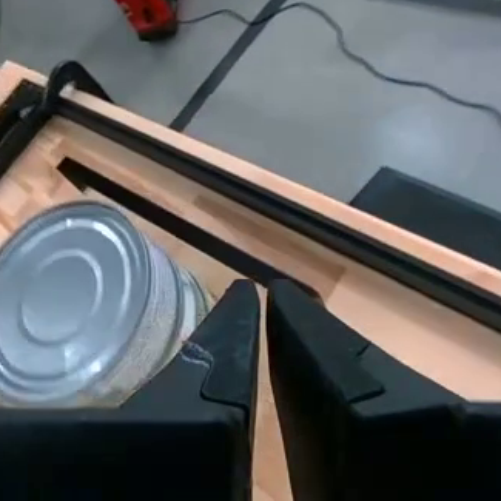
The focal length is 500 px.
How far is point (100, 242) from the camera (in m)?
0.210
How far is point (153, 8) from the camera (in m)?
1.912
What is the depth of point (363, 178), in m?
1.438
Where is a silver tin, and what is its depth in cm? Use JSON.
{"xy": [79, 316], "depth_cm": 19.7}
